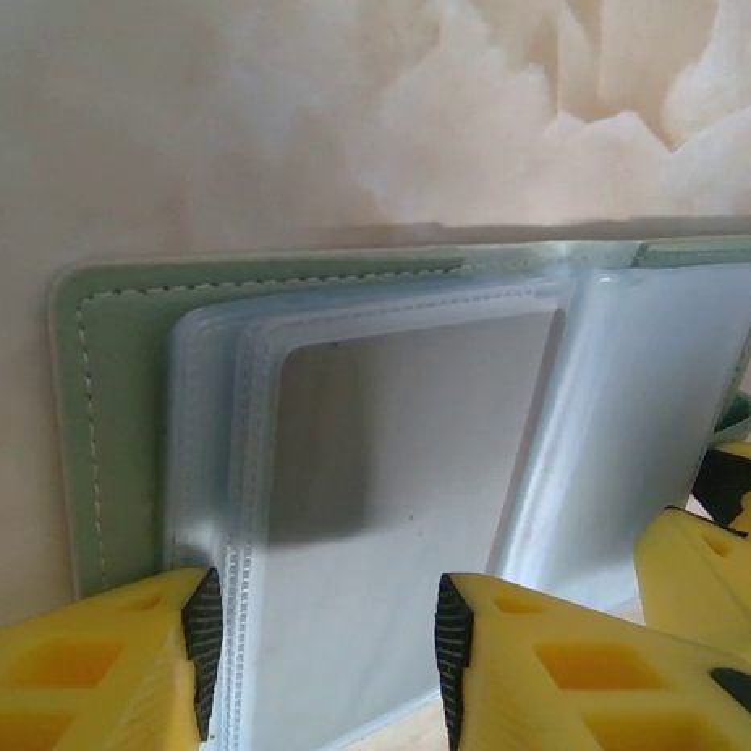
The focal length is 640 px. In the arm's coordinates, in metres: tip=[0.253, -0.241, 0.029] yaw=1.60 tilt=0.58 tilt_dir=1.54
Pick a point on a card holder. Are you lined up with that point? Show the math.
Card holder: pixel (76, 445)
Going straight down, the gripper lands at: (308, 574)
Error right in the image ~ -0.027 m
Error up in the image ~ 0.028 m
Image right, in the arm's axes = (cos(yaw), sin(yaw)) = (cos(1.60), sin(1.60)) = (-0.029, 1.000)
Image up, in the arm's axes = (-sin(yaw), cos(yaw)) = (-1.000, -0.029)
Move = error right * image right + error up * image up = -0.027 * (-0.029, 1.000) + 0.028 * (-1.000, -0.029) = (-0.027, -0.028) m
Target = tip + move = (0.253, -0.241) + (-0.027, -0.028) = (0.226, -0.269) m
Length of the move = sqrt((-0.027)**2 + (-0.028)**2) = 0.039 m
Lined up (within 0.02 m)? 0.039 >= 0.02, so no
